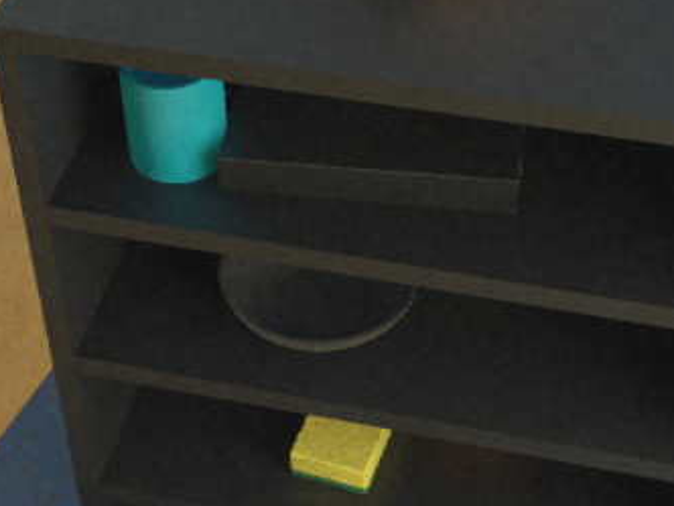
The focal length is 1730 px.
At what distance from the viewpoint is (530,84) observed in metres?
0.961

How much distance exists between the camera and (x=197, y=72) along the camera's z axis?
997mm

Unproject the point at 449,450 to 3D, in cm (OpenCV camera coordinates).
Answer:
(8.6, 14.9, 133.2)

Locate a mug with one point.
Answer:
(173, 124)

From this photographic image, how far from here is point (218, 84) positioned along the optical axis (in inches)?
43.03

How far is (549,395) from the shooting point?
1.180 metres

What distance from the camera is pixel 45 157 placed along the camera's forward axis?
109.8 cm

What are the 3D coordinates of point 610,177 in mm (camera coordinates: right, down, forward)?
(176, -49, 1118)

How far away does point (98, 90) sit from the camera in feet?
3.849

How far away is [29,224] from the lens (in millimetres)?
1128

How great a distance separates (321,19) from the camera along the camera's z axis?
1008mm
